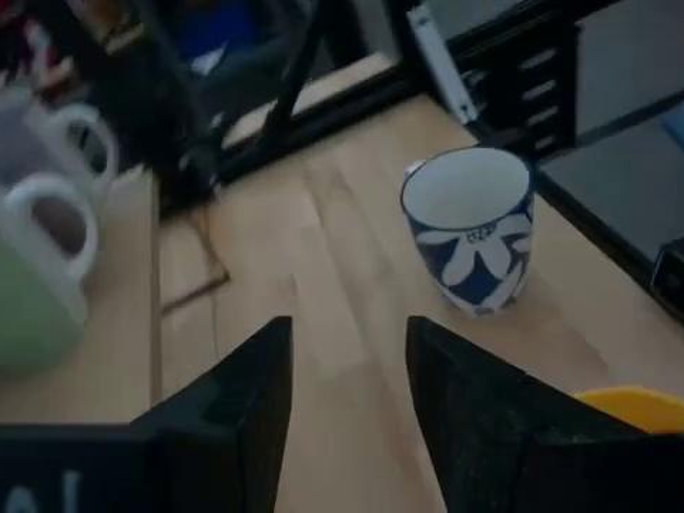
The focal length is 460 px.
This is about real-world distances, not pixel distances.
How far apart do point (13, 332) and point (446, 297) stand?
29.0cm

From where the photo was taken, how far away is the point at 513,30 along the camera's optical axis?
0.645 meters

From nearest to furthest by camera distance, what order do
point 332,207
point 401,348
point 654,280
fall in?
point 654,280, point 401,348, point 332,207

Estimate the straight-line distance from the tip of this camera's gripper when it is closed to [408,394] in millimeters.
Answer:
250

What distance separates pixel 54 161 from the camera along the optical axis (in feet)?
0.990

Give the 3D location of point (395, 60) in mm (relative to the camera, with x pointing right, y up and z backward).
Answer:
(83, 307, -730)

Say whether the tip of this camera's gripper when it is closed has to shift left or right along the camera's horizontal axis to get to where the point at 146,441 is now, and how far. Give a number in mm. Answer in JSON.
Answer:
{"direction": "left", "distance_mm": 18}

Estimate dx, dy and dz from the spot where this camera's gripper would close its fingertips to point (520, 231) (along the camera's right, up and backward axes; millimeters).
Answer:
(110, 36, -191)

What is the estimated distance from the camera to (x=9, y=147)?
0.293 m

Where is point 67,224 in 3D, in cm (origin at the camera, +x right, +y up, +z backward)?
(-16.6, 1.9, -26.8)

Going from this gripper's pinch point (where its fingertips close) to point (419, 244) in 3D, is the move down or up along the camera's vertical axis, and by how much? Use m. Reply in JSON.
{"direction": "up", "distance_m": 0.029}

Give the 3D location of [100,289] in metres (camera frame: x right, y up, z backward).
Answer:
(-0.159, -0.022, -0.294)

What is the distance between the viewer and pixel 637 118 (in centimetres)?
181.3

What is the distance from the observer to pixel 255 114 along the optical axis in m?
0.745

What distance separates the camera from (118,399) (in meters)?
0.224

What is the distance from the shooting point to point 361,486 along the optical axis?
306mm

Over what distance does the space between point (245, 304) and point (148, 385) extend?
9.40 inches

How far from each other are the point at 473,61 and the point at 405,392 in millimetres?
490

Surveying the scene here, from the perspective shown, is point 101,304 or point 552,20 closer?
point 101,304

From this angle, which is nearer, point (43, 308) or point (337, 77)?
point (43, 308)

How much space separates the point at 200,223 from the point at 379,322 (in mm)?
311

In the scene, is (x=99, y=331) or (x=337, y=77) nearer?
(x=99, y=331)

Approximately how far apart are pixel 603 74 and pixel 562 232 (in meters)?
2.132

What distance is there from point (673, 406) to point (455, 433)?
173 mm

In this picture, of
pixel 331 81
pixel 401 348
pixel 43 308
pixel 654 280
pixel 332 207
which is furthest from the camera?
pixel 331 81

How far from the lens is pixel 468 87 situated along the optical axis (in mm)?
570

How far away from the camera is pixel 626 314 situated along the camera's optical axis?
0.336 meters
